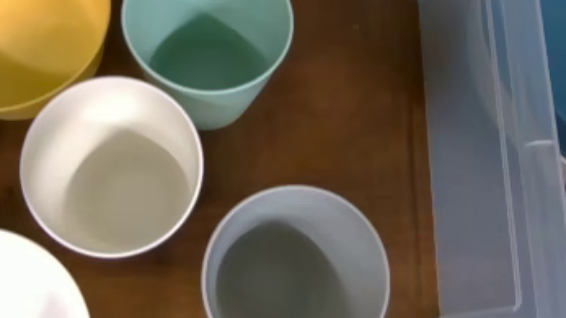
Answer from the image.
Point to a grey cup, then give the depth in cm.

296,279, 29.2 centimetres

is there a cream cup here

yes

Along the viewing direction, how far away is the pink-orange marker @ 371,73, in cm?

not in view

